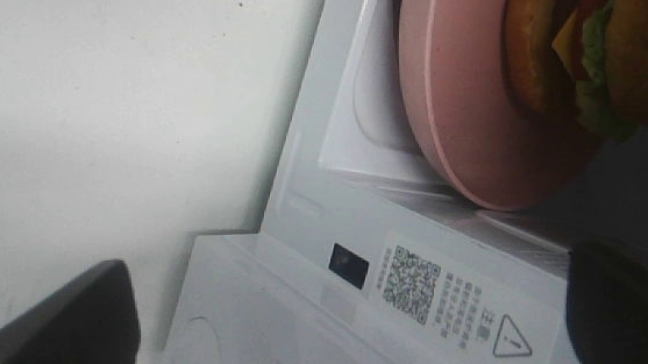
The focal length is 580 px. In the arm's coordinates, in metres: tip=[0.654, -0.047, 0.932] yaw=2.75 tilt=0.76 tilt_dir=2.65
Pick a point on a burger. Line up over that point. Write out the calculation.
Burger: pixel (611, 16)
Going straight down, the gripper lands at: (54, 93)
Gap right in the image ≈ 0.207 m
Gap up in the image ≈ 0.020 m
Image right, in the arm's axes = (cos(yaw), sin(yaw)) = (cos(2.75), sin(2.75)) = (-0.924, 0.382)
Image up, in the arm's axes = (-sin(yaw), cos(yaw)) = (-0.382, -0.924)
Move = gap right · image right + gap up · image up = 0.207 · (-0.924, 0.382) + 0.020 · (-0.382, -0.924) = (-0.199, 0.061) m
Target = tip + move = (0.654, -0.047) + (-0.199, 0.061) = (0.455, 0.014) m
Length of the move = √((-0.199)² + 0.061²) = 0.208 m
Lined up already (within 0.02 m)? 0.208 ≥ 0.02, so no
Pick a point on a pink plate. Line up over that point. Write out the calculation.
Pink plate: pixel (504, 156)
Going straight down, the gripper lands at: (54, 93)
Gap right in the image ≈ 0.212 m
Gap up in the image ≈ -0.070 m
Image right, in the arm's axes = (cos(yaw), sin(yaw)) = (cos(2.75), sin(2.75)) = (-0.924, 0.382)
Image up, in the arm's axes = (-sin(yaw), cos(yaw)) = (-0.382, -0.924)
Move = gap right · image right + gap up · image up = 0.212 · (-0.924, 0.382) + (-0.070) · (-0.382, -0.924) = (-0.169, 0.146) m
Target = tip + move = (0.654, -0.047) + (-0.169, 0.146) = (0.485, 0.099) m
Length of the move = √((-0.169)² + 0.146²) = 0.223 m
Lined up already (within 0.02 m)? 0.223 ≥ 0.02, so no
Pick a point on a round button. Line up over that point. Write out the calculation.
Round button: pixel (194, 362)
Going straight down, the gripper lands at: (54, 93)
Gap right in the image ≈ 0.018 m
Gap up in the image ≈ -0.108 m
Image right, in the arm's axes = (cos(yaw), sin(yaw)) = (cos(2.75), sin(2.75)) = (-0.924, 0.382)
Image up, in the arm's axes = (-sin(yaw), cos(yaw)) = (-0.382, -0.924)
Move = gap right · image right + gap up · image up = 0.018 · (-0.924, 0.382) + (-0.108) · (-0.382, -0.924) = (0.025, 0.107) m
Target = tip + move = (0.654, -0.047) + (0.025, 0.107) = (0.679, 0.060) m
Length of the move = √(0.025² + 0.107²) = 0.110 m
Lined up already (within 0.02 m)? 0.110 ≥ 0.02, so no
